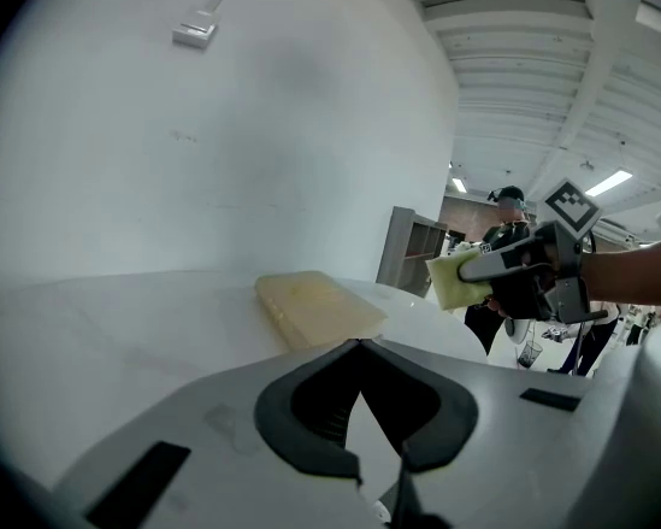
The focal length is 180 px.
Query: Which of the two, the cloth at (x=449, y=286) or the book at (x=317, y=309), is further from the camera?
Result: the book
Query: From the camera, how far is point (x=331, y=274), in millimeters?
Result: 782 mm
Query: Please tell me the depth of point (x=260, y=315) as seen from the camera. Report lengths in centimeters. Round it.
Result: 32 cm
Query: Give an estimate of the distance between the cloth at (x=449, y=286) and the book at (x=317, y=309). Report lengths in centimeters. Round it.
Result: 20 cm
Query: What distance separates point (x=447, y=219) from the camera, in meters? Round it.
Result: 4.08 m
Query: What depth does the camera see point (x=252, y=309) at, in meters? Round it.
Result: 0.34 m
